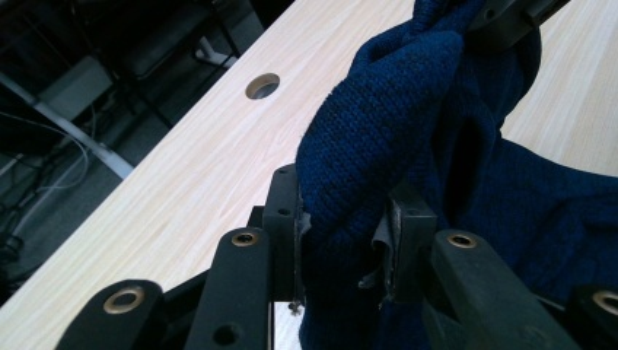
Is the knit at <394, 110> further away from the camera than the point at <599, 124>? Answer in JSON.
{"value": false}
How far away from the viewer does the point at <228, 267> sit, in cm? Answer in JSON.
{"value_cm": 6}
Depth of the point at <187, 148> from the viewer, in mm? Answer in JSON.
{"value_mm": 404}
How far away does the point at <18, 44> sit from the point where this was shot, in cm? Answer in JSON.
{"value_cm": 135}
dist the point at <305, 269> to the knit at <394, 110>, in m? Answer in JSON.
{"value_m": 0.05}
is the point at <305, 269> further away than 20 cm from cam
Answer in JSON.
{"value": false}
